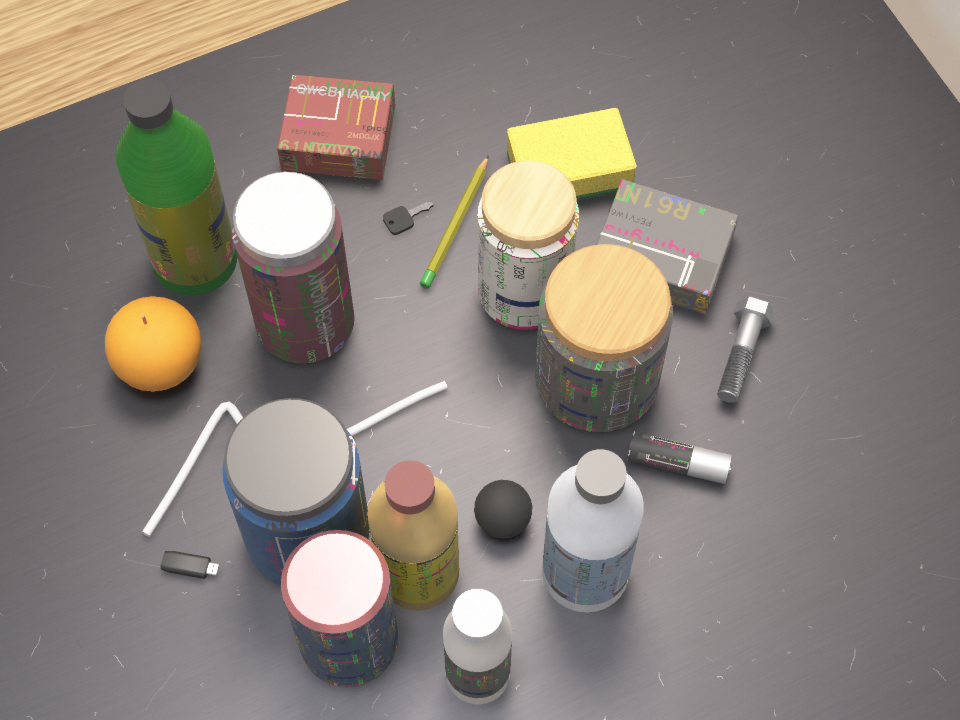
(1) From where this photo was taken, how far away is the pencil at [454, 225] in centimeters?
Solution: I'd estimate 126.3 cm.
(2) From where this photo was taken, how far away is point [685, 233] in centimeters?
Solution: I'd estimate 123.6 cm.
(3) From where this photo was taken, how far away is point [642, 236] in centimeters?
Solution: I'd estimate 123.5 cm.
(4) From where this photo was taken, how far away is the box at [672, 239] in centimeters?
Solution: I'd estimate 123.3 cm.
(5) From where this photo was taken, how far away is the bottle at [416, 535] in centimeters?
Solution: I'd estimate 103.0 cm.
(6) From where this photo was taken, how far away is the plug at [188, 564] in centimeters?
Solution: I'd estimate 114.1 cm.
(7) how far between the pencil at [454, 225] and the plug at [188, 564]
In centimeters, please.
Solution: Just about 32.3 cm.
